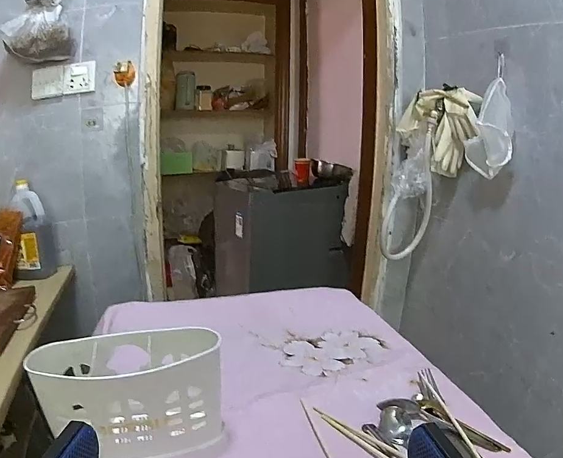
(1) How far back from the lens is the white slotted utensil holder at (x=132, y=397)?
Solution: 10.9 inches
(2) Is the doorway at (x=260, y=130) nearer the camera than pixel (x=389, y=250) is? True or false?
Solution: false
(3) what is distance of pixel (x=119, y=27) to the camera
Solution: 32.6 inches
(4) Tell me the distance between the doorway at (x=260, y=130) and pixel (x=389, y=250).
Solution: 58.1 inches
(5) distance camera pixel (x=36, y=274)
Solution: 30.8 inches
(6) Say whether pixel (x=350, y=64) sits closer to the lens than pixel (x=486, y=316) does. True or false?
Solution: false
